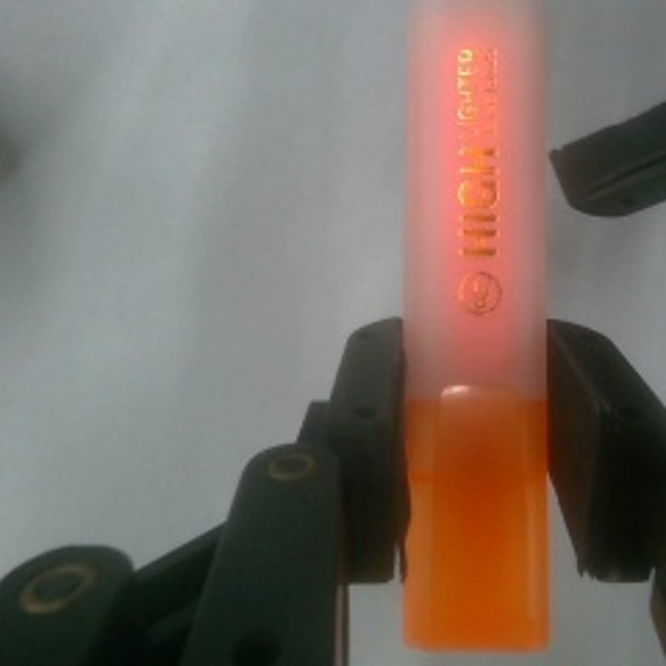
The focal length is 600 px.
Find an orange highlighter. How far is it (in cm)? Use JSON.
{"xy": [475, 317], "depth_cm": 8.4}
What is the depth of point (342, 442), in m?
0.07
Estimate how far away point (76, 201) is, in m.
0.16
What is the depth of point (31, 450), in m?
0.15
